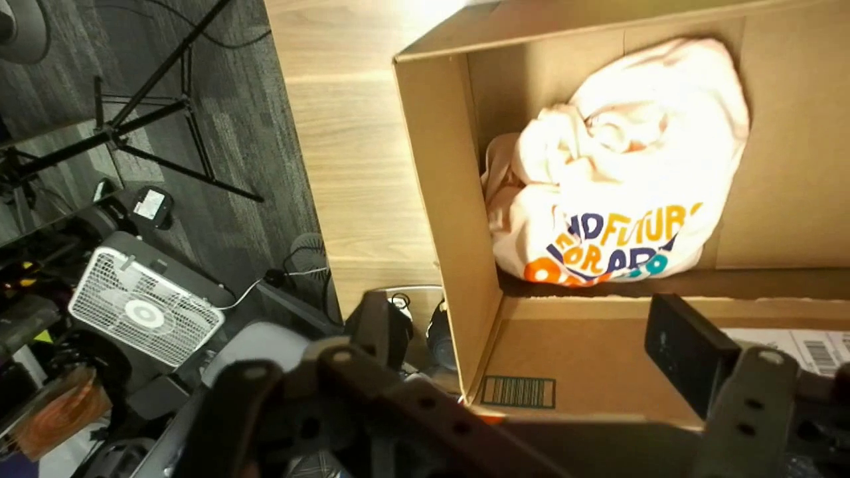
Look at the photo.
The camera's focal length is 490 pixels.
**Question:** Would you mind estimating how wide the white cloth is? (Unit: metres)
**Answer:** 0.238 meters

